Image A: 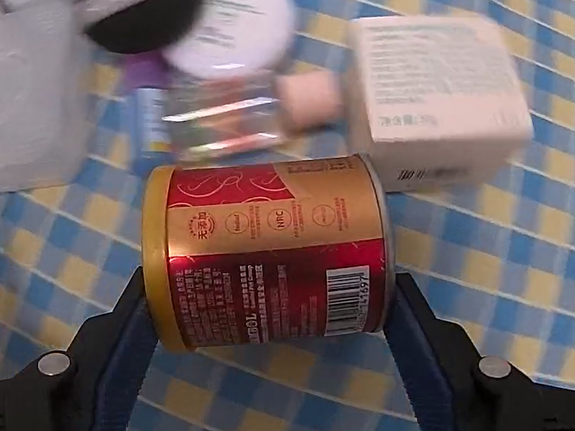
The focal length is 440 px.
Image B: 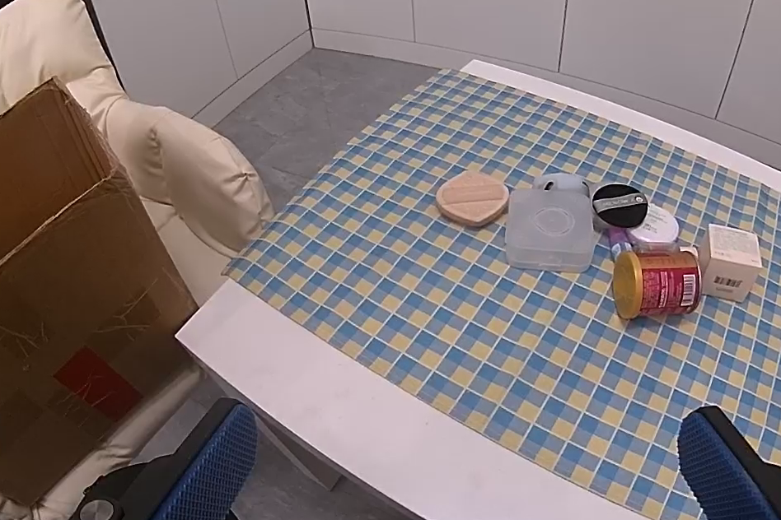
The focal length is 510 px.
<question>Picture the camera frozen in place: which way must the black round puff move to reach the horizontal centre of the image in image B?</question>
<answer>Left</answer>
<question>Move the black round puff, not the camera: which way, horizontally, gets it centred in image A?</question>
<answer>Right</answer>
